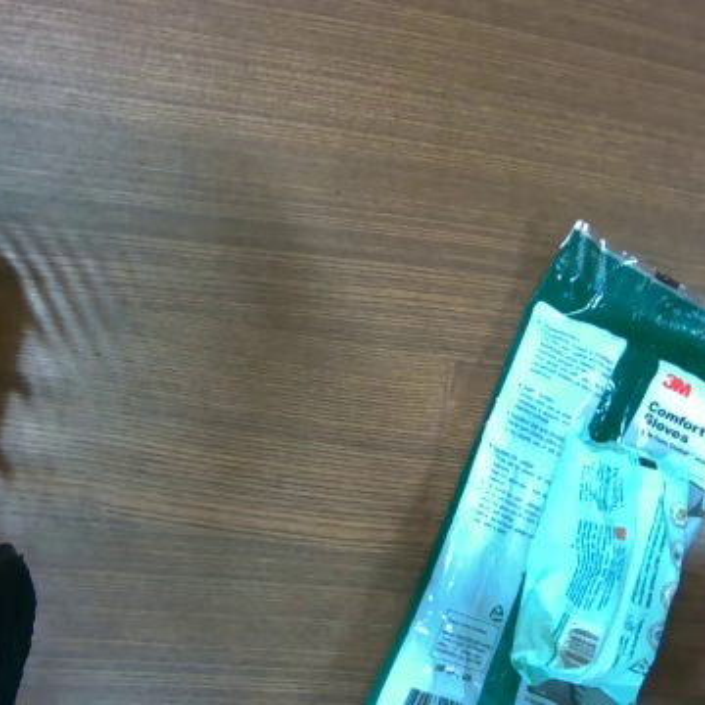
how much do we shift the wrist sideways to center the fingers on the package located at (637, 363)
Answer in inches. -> Roughly 5.0 in right.
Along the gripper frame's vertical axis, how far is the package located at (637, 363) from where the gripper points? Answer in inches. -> Move the gripper 3.0 in down.
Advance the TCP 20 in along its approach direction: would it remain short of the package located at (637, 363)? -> nope
